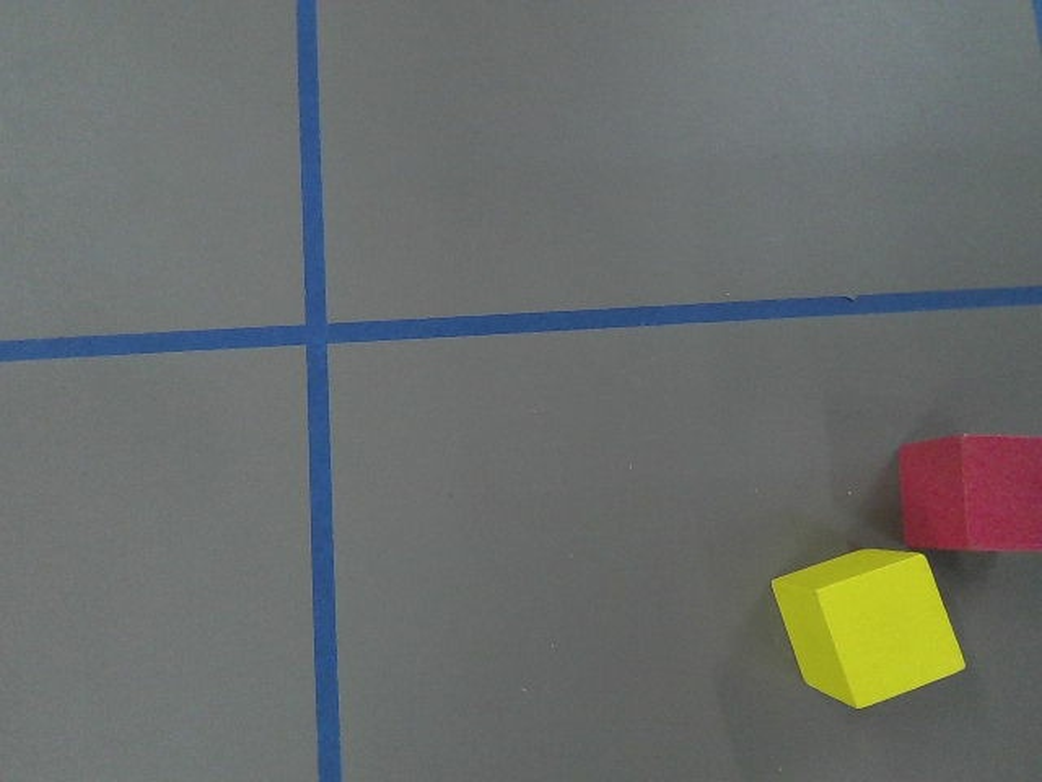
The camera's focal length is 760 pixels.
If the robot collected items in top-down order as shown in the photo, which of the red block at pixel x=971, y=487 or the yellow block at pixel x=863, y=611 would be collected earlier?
The red block.
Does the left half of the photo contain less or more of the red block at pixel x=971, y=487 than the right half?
Less.
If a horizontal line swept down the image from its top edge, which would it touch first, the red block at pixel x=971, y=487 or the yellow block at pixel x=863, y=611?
The red block.
